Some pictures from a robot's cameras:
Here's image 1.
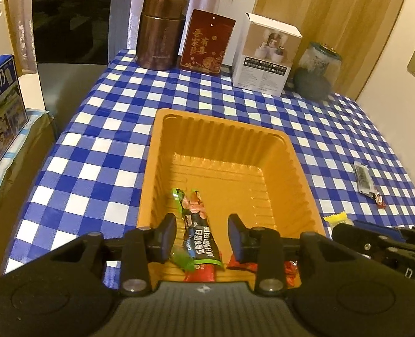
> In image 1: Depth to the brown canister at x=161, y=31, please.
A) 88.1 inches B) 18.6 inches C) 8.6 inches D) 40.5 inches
B
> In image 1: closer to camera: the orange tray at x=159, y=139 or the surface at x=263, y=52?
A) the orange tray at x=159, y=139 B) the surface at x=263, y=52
A
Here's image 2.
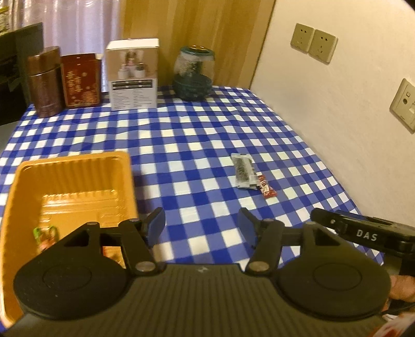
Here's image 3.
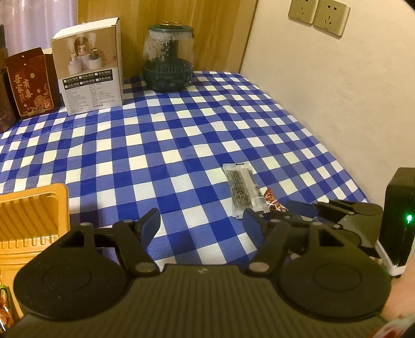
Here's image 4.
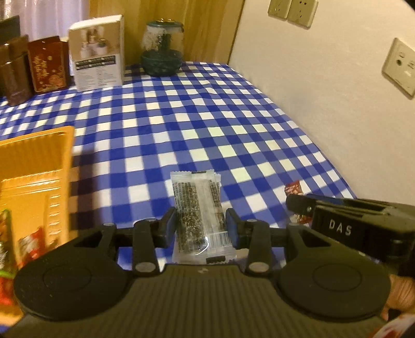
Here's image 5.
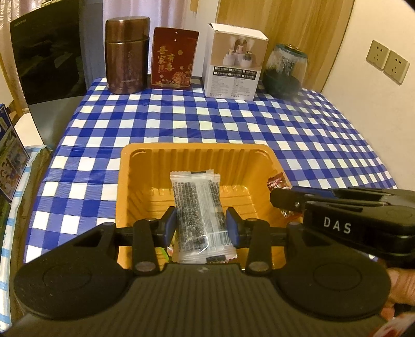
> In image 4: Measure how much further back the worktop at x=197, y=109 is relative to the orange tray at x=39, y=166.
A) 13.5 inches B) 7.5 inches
B
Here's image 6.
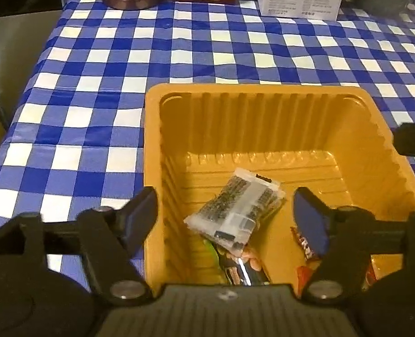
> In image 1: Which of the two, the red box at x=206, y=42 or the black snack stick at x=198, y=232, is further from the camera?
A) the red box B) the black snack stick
A
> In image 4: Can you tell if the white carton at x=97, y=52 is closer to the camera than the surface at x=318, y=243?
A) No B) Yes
A
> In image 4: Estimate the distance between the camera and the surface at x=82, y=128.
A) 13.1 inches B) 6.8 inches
A
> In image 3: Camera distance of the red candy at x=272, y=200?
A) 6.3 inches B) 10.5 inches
B
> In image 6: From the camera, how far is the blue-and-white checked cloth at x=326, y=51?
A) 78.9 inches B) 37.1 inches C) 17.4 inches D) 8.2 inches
C
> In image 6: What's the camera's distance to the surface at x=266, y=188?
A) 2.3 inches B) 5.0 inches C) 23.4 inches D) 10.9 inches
D
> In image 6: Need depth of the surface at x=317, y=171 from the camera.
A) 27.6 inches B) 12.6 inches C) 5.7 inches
B
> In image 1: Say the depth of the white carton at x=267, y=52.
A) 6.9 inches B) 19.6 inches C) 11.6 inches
B
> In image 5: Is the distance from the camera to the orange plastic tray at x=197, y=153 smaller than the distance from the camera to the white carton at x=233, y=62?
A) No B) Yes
B
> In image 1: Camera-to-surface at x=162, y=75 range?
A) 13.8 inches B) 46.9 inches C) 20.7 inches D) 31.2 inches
C
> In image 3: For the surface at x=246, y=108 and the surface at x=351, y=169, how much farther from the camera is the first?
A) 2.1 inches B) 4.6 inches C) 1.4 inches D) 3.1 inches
B
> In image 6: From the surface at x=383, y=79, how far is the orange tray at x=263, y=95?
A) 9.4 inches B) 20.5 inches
A
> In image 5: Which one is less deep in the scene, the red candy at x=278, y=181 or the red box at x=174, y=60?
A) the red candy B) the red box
A
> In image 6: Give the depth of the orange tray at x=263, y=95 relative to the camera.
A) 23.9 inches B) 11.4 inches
B
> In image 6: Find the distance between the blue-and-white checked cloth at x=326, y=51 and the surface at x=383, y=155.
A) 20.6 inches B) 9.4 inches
B
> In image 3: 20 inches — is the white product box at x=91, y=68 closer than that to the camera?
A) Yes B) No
A
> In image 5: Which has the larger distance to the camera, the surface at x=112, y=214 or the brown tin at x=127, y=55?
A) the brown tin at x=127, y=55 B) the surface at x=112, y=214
A
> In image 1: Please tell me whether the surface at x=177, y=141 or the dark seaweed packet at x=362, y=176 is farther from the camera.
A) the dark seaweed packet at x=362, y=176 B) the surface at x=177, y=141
A
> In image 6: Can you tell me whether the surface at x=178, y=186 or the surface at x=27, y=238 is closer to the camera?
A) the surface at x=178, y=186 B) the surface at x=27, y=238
B
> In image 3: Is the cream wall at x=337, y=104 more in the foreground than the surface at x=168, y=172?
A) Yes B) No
B
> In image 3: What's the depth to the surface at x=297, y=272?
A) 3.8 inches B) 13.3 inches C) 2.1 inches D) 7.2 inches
C
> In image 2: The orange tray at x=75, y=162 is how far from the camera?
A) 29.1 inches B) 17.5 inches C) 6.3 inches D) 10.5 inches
D
